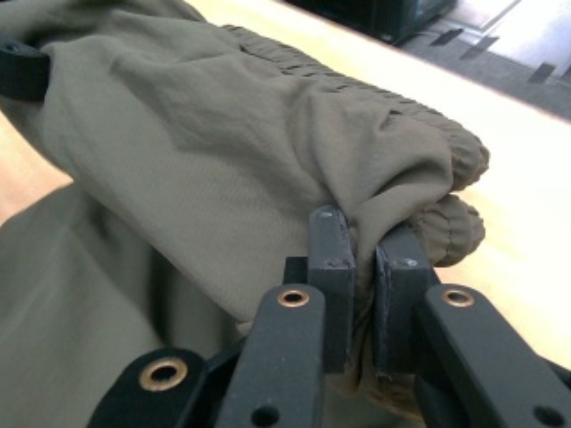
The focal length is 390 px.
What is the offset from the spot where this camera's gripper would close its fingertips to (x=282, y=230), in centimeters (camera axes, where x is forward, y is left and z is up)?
(0.0, 2.0, 0.2)

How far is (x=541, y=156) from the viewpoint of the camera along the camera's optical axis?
0.27m

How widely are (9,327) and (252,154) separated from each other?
0.667ft

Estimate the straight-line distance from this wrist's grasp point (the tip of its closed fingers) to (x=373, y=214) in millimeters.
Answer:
21

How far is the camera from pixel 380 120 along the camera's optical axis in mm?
111

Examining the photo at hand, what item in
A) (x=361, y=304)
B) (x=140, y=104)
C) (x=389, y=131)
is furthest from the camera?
(x=140, y=104)

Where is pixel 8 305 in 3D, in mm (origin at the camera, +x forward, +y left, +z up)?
(244, 163, -54)

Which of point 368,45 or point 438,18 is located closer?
point 368,45

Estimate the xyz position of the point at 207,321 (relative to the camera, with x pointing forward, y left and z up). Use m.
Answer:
(0.217, 0.042, -0.059)

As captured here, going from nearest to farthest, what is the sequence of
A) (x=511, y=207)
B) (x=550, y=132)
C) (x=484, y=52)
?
(x=511, y=207)
(x=550, y=132)
(x=484, y=52)

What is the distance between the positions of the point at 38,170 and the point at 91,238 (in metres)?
0.12

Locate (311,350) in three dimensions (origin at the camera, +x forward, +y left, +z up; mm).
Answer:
(56, -4, -20)

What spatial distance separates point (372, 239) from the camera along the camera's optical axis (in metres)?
0.09

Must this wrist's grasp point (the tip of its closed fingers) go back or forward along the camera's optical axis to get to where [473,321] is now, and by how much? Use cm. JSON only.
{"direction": "back", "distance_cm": 4.9}

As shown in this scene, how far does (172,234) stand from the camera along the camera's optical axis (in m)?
0.11

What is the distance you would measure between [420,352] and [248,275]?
50mm

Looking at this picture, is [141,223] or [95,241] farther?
[95,241]

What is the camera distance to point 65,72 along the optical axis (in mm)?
145

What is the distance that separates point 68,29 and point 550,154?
0.31m

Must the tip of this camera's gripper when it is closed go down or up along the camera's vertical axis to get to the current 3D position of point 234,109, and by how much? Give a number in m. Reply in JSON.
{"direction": "up", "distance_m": 0.037}

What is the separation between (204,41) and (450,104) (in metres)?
0.24

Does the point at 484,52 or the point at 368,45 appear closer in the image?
the point at 368,45

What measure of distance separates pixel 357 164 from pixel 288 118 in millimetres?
30

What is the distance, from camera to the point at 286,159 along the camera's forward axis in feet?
0.35

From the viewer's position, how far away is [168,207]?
0.381 feet

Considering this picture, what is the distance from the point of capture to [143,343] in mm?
214

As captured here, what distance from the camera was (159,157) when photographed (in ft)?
0.41
